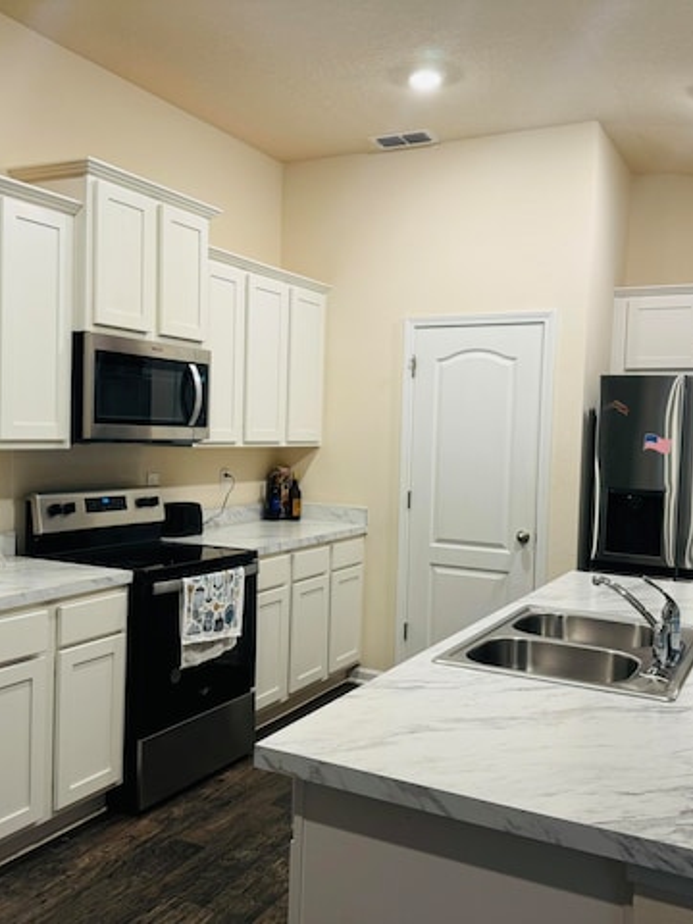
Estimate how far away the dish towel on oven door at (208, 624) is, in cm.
334.4
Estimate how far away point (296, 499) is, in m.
4.883
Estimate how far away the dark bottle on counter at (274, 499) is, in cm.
485.5
